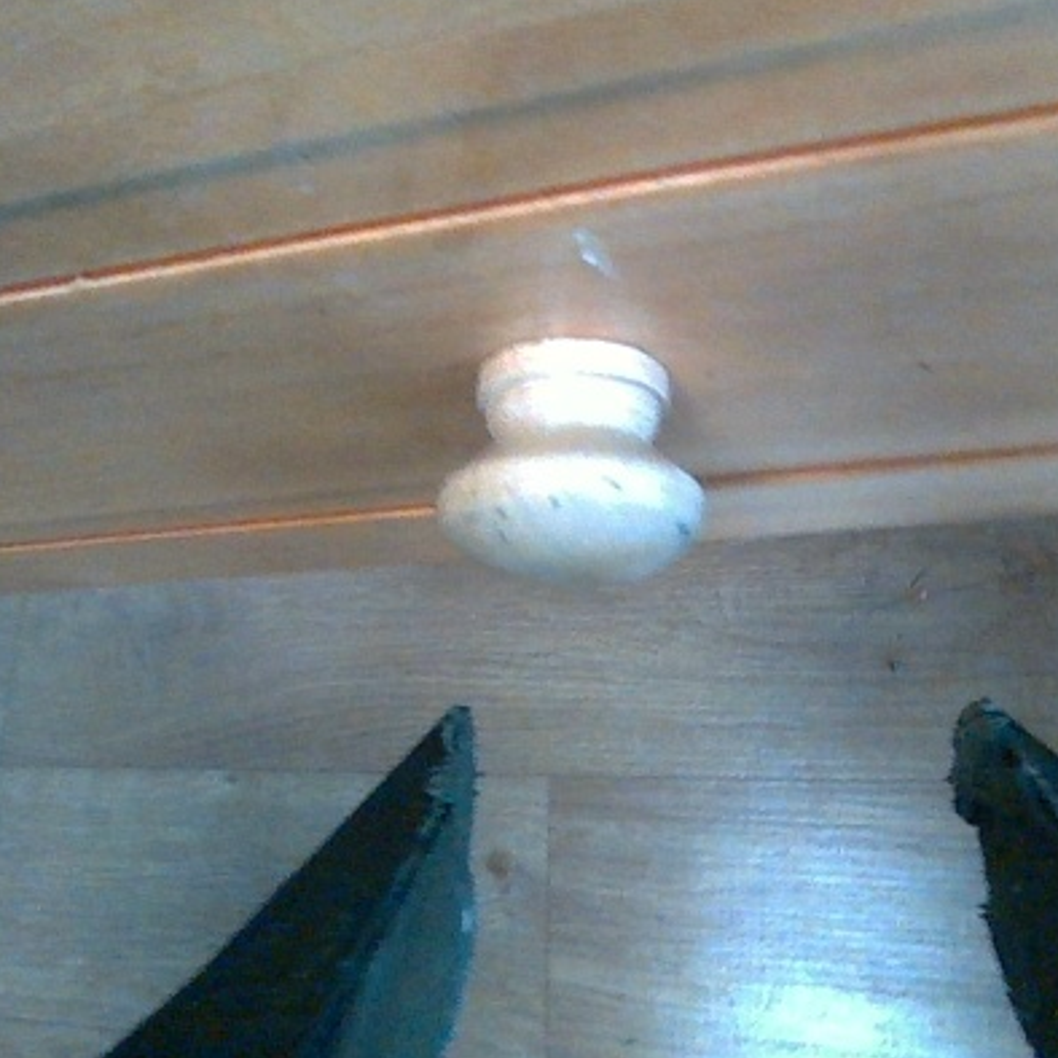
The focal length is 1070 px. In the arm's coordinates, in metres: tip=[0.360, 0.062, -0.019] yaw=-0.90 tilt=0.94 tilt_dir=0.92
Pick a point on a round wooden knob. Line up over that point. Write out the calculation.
Round wooden knob: pixel (570, 465)
Going straight down, the gripper lands at: (912, 869)
Gap right in the image ≈ -0.008 m
Gap up in the image ≈ 0.022 m
Image right, in the arm's axes = (cos(yaw), sin(yaw)) = (cos(-0.90), sin(-0.90)) = (0.622, -0.783)
Image up, in the arm's axes = (-sin(yaw), cos(yaw)) = (0.783, 0.622)
Move = gap right * image right + gap up * image up = -0.008 * (0.622, -0.783) + 0.022 * (0.783, 0.622) = (0.012, 0.020) m
New position = tip + move = (0.360, 0.062) + (0.012, 0.020) = (0.372, 0.082) m
Distance to move = sqrt(0.012^2 + 0.020^2) = 0.023 m
Lined up before moving (within 0.02 m)? 0.023 >= 0.02, so no
